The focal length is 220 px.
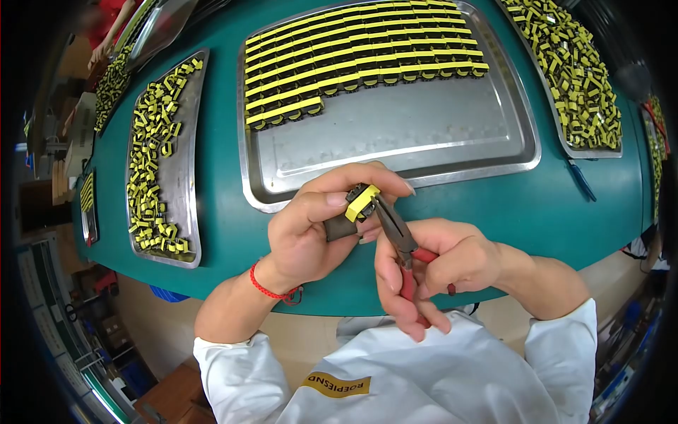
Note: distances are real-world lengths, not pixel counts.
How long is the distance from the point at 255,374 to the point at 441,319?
0.226m

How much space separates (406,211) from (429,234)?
0.091m

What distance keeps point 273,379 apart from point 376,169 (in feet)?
0.884

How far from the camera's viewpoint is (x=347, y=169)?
0.492ft

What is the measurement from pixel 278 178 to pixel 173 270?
91.5cm

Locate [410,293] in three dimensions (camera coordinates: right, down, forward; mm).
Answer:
(50, 63, 151)

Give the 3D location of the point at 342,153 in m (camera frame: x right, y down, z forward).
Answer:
(-0.002, -0.066, 0.248)

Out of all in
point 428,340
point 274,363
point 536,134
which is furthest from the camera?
point 428,340

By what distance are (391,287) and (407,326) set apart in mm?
40

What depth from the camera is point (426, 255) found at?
156 millimetres

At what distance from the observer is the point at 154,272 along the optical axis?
0.736 m

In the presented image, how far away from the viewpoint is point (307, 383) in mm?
204

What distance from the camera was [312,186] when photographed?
0.168m

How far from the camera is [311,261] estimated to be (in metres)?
0.169

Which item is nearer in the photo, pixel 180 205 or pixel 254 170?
pixel 254 170

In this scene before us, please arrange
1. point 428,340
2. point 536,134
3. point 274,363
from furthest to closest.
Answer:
1. point 428,340
2. point 274,363
3. point 536,134

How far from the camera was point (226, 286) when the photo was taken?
0.224 m

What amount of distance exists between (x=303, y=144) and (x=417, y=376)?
325 mm

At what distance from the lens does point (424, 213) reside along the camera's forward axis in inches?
9.39

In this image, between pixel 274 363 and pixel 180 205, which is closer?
pixel 274 363

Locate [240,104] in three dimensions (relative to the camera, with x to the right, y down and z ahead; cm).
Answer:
(-13.9, -14.1, 24.3)

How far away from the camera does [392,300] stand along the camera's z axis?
14.9 centimetres
